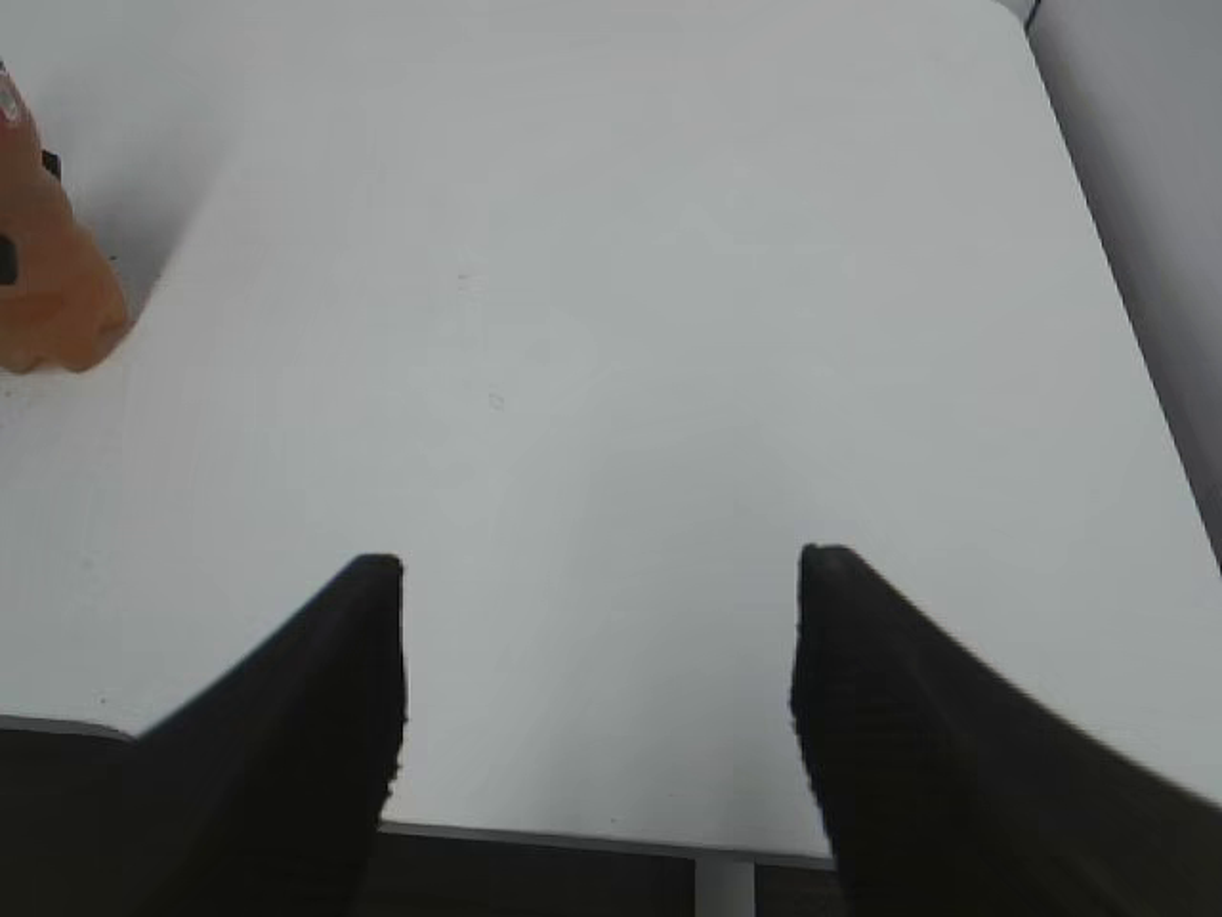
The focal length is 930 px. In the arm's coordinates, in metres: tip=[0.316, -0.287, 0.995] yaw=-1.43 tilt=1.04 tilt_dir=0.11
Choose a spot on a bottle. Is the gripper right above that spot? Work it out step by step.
Bottle: pixel (48, 285)
Going straight down, the gripper lands at: (559, 903)
Gap right in the picture ≈ -0.213 m
Gap up in the picture ≈ 0.223 m
Picture right, in the arm's axes = (cos(yaw), sin(yaw)) = (cos(-1.43), sin(-1.43)) = (0.140, -0.990)
Picture up, in the arm's axes = (-sin(yaw), cos(yaw)) = (0.990, 0.140)
Move = gap right * picture right + gap up * picture up = -0.213 * (0.140, -0.990) + 0.223 * (0.990, 0.140) = (0.191, 0.242) m
Target = tip + move = (0.316, -0.287) + (0.191, 0.242) = (0.507, -0.045) m
Distance to move = sqrt(0.191^2 + 0.242^2) = 0.308 m
Lined up (within 0.02 m)? 0.308 >= 0.02, so no
